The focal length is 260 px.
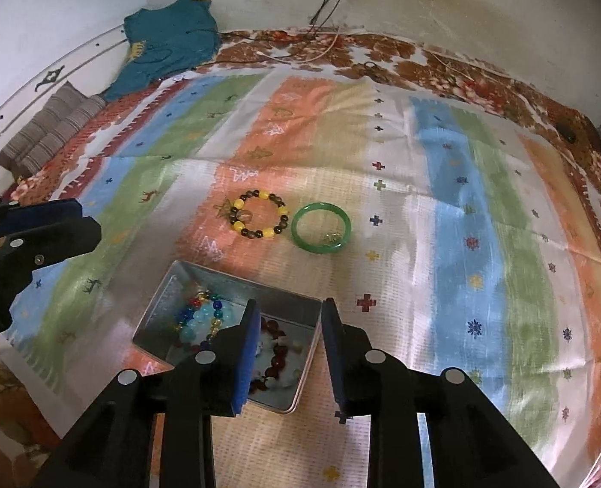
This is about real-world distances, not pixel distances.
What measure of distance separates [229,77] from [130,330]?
66.7 cm

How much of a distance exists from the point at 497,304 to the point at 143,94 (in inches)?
38.08

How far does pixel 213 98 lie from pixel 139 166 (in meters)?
0.26

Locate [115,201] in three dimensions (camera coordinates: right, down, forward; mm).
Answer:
(-303, -71, 352)

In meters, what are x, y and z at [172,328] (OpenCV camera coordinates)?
(-0.127, 0.084, 0.230)

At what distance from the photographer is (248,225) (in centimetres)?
32.9

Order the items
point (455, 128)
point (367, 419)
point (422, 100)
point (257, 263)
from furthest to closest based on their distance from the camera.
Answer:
point (422, 100)
point (455, 128)
point (257, 263)
point (367, 419)

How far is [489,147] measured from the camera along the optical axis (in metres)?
0.44

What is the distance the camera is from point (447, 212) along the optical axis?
32.7 cm

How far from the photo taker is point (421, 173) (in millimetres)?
374

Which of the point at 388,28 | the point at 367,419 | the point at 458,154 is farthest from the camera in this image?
the point at 388,28

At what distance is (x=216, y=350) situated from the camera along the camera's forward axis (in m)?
0.08

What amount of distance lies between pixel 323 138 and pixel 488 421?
44.5 centimetres

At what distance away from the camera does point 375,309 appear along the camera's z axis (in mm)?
255

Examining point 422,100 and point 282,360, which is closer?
point 282,360

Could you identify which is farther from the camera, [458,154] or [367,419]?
[458,154]

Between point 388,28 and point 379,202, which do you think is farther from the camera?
point 388,28

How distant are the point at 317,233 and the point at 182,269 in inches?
6.41

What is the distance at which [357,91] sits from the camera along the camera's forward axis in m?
0.52

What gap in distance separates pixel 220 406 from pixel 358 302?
0.718 feet

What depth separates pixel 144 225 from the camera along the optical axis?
1.043ft

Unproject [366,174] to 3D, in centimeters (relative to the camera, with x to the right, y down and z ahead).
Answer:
(9.8, -10.2, 37.1)

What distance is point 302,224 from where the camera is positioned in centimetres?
32.7
